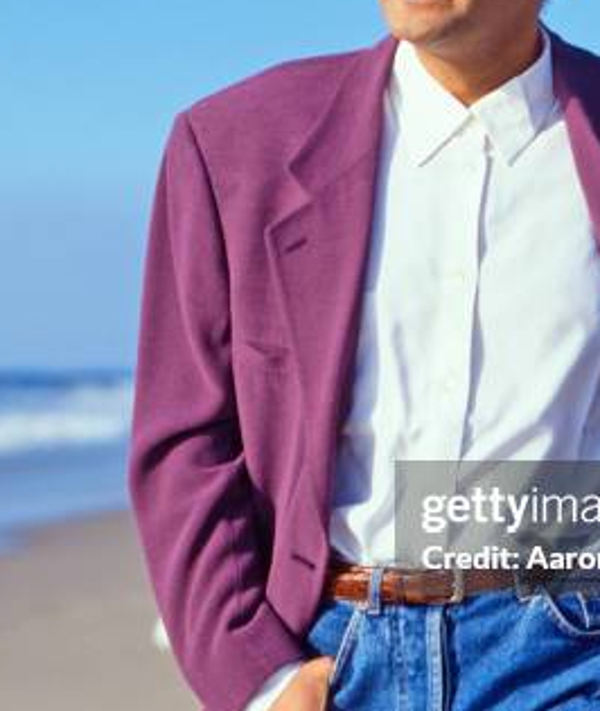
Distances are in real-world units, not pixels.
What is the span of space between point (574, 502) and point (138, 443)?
60 cm

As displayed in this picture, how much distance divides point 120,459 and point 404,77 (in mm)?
21021

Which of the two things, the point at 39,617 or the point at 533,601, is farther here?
the point at 39,617

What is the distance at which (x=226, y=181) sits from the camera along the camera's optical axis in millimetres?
3002

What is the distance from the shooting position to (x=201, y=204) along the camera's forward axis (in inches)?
118

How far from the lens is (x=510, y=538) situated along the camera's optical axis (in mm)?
2779

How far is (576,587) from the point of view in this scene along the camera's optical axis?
2.81 metres

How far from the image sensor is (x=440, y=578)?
2.78 meters

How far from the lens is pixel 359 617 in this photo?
2.81 meters

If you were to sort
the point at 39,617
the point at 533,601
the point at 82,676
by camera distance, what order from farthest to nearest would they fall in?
the point at 39,617 → the point at 82,676 → the point at 533,601

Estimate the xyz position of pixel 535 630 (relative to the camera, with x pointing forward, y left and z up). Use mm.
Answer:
(2769, -303, -353)

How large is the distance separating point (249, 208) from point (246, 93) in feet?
0.69

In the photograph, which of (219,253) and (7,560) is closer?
(219,253)

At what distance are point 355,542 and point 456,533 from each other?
0.17 m

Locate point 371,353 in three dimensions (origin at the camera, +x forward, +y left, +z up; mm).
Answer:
(2872, -95, 3)

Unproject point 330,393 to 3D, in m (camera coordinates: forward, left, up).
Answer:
(2.82, -0.04, -0.05)

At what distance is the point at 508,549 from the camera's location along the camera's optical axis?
2.79 metres

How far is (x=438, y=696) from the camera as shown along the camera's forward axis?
2.76m

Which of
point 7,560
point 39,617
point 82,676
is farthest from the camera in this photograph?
point 7,560

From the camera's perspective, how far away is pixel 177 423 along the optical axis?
2941mm

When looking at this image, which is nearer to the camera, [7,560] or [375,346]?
[375,346]

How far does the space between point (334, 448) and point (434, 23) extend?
0.58 m

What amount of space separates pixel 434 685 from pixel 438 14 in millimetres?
888
